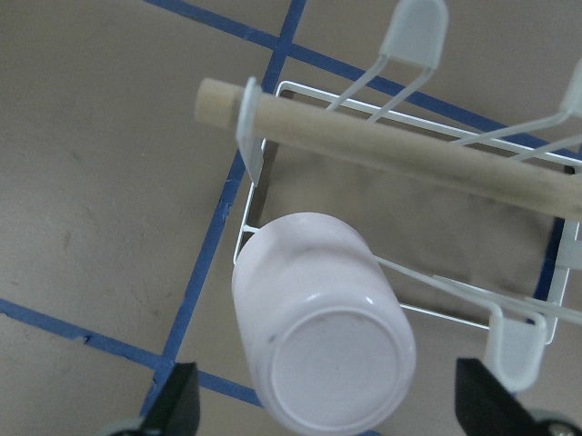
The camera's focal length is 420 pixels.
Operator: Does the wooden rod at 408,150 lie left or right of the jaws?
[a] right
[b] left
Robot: a
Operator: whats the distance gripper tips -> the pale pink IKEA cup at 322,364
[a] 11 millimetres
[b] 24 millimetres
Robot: b
